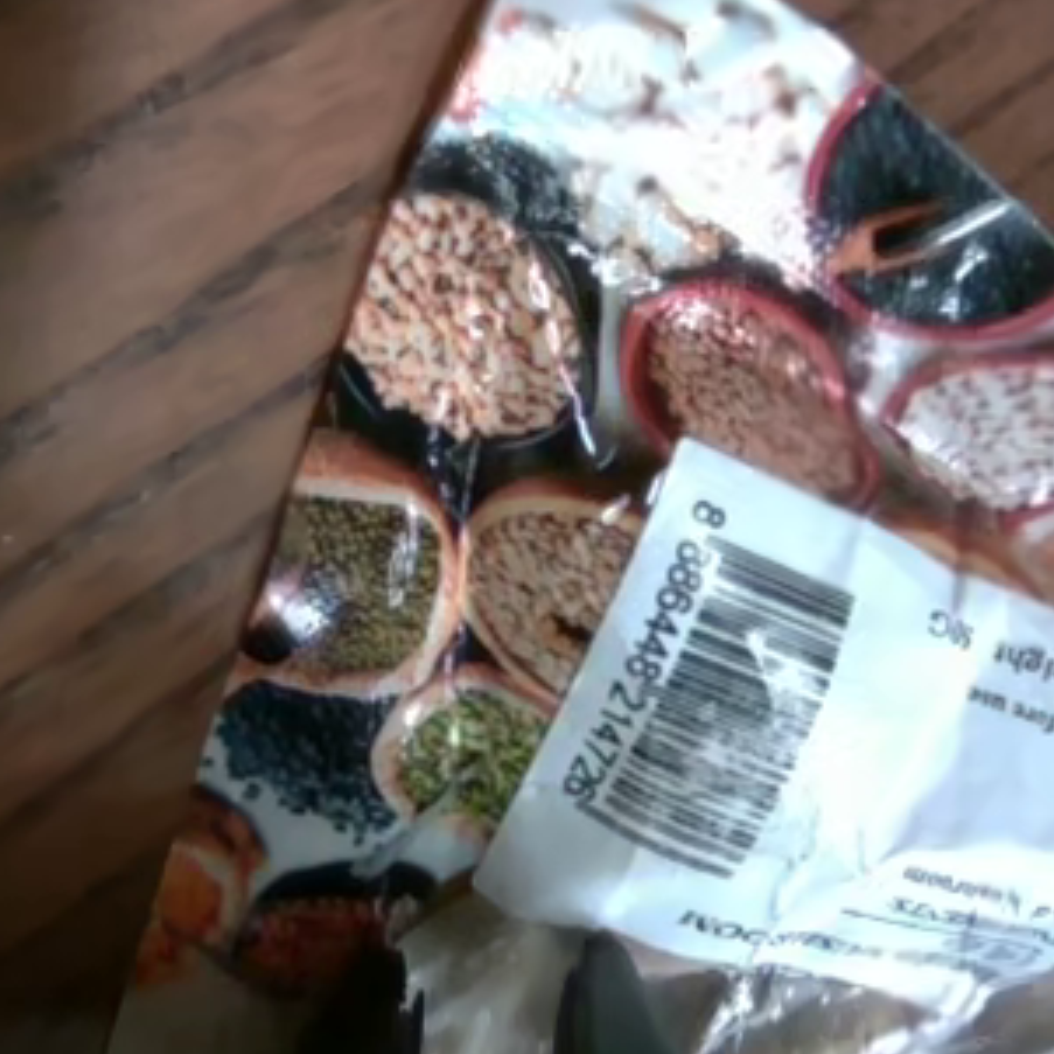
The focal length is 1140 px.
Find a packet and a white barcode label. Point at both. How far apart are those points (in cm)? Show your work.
Packet: pixel (761, 460), depth ≈ 8.9 cm
White barcode label: pixel (842, 793), depth ≈ 9.6 cm
Offset in the image plane ≈ 2.9 cm
Depth offset = 9.6 − 8.9 = 0.7 cm
Total distance = √(offset in the image plane² + depth offset²) = √(2.9² + 0.7²) = 3.0 cm
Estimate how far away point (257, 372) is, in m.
0.07
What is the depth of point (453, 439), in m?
0.08
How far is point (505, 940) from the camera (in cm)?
9.1
